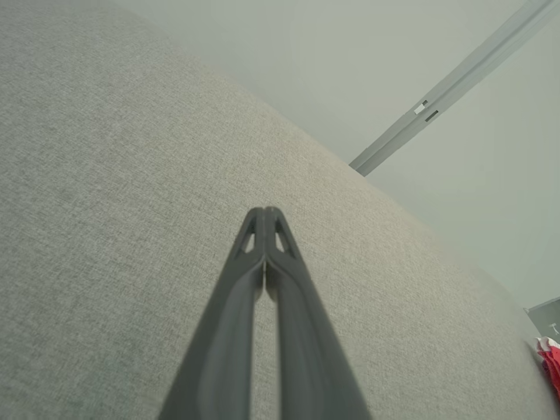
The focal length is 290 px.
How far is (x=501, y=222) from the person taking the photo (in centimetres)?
93.0

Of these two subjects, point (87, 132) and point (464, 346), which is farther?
point (464, 346)

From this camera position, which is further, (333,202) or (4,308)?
(333,202)

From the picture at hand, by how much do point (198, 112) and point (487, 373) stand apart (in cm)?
42.2

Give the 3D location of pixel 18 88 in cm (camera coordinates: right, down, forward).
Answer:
(-17.9, -8.4, 17.2)

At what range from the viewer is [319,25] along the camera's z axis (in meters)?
0.617

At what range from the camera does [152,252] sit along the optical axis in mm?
166

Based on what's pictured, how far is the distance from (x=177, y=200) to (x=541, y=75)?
0.869 meters

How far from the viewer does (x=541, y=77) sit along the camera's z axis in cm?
66.5

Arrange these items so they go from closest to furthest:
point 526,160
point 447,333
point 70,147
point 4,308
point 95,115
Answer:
1. point 4,308
2. point 70,147
3. point 95,115
4. point 447,333
5. point 526,160

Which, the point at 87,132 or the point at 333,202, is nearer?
the point at 87,132

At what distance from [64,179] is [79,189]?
0.010 metres

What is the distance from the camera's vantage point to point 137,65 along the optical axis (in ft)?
0.888

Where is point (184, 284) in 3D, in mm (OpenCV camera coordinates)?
(-58, 45, 168)

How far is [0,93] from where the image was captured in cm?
16.1

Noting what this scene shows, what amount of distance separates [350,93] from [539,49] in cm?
40.8

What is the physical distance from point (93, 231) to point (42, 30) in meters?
0.216

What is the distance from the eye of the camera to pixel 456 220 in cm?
93.7

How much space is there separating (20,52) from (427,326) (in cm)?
43.9

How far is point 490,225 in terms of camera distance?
37.07 inches

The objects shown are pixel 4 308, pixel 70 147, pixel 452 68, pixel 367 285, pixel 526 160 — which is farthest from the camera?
pixel 526 160

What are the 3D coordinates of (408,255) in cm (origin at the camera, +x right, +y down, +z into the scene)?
(16.4, 5.8, 38.0)

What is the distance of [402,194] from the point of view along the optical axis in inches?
35.21
